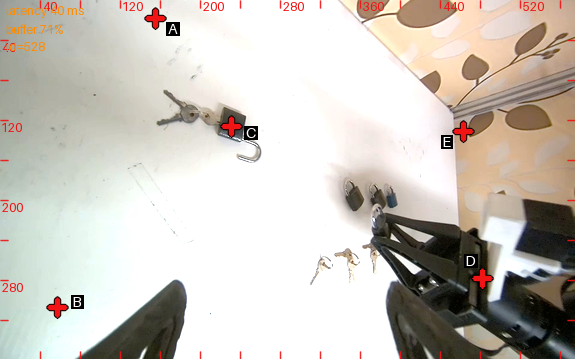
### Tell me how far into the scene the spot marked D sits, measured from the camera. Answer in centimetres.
Roughly 19.2 centimeters.

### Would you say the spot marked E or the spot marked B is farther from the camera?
The spot marked E.

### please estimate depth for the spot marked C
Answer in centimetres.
Roughly 24.0 centimeters.

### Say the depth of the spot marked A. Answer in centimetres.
Roughly 21.8 centimeters.

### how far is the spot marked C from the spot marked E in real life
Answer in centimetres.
Roughly 85.3 centimeters.

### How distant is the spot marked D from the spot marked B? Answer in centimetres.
Roughly 37.2 centimeters.

